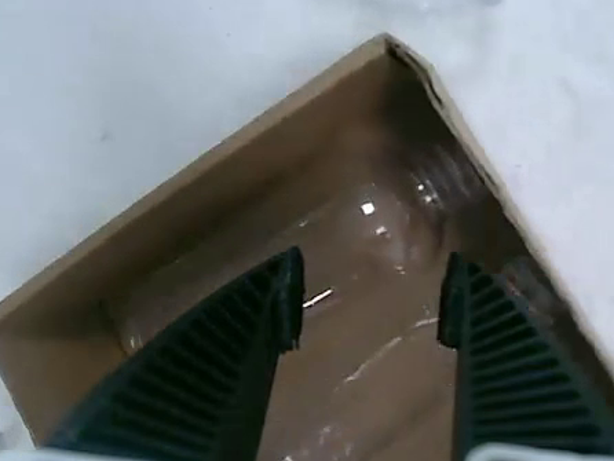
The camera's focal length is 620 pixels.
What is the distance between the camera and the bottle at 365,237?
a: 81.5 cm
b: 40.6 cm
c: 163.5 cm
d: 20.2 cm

d

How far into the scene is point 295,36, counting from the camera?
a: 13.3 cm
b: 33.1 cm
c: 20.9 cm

c

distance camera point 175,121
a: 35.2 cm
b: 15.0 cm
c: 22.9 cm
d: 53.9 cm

c

